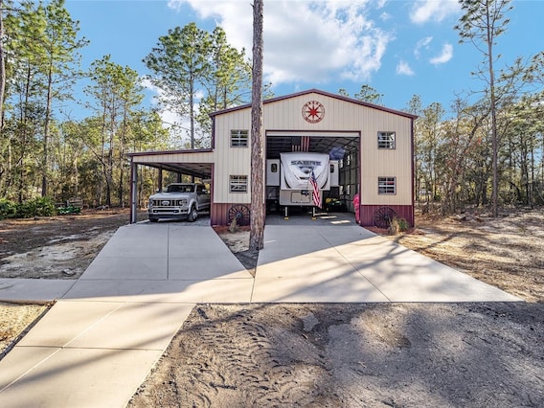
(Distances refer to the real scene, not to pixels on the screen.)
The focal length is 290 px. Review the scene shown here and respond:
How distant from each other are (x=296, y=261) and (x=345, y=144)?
1171cm

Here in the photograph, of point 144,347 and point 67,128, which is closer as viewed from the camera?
point 144,347

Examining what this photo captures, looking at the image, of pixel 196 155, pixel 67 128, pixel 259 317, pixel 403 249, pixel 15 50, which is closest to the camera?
pixel 259 317

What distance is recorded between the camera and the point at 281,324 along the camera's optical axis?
12.2 feet

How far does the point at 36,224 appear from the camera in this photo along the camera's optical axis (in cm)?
1355

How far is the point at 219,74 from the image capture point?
24.1 metres

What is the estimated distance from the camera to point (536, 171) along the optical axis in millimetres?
30461

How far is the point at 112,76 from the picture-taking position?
76.4 ft

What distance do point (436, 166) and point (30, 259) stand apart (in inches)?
1052

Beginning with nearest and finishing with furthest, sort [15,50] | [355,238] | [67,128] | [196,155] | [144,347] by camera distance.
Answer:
1. [144,347]
2. [355,238]
3. [196,155]
4. [15,50]
5. [67,128]

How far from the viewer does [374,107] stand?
12.7 metres

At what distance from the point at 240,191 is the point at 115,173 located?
2148 cm

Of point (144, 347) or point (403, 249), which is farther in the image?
point (403, 249)

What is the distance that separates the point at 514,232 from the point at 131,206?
16374mm

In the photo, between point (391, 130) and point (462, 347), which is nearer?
point (462, 347)

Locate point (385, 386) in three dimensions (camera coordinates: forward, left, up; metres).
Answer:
(2.52, -1.00, -1.60)

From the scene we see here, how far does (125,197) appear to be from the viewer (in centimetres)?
2816

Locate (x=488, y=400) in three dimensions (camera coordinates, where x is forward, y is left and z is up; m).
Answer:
(2.33, -1.77, -1.60)

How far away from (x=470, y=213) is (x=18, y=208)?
27.9m

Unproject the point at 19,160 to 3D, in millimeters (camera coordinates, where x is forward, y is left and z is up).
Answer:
(20171, 17703, 3064)

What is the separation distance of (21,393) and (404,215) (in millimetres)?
13251

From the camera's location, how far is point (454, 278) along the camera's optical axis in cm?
557

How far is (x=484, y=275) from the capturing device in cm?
587
